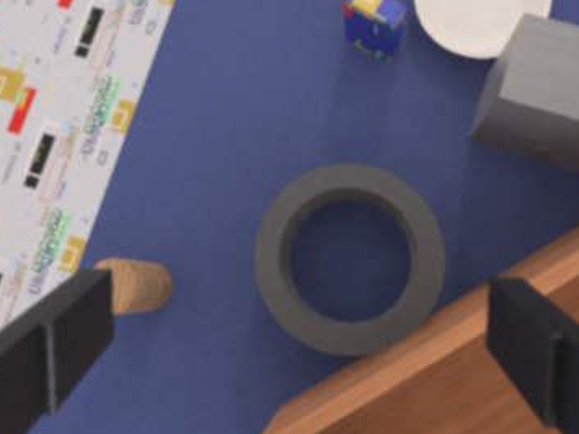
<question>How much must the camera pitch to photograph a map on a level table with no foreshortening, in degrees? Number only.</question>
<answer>10</answer>
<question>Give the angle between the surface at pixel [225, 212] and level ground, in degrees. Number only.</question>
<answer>0</answer>
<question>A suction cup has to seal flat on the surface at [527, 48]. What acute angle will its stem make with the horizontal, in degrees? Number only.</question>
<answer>90</answer>
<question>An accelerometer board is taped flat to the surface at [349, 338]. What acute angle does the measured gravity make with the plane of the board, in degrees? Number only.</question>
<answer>90</answer>
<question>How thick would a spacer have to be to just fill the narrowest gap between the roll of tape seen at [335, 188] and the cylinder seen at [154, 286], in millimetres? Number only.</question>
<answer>64</answer>
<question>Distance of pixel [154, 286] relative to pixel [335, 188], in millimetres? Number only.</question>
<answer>121</answer>
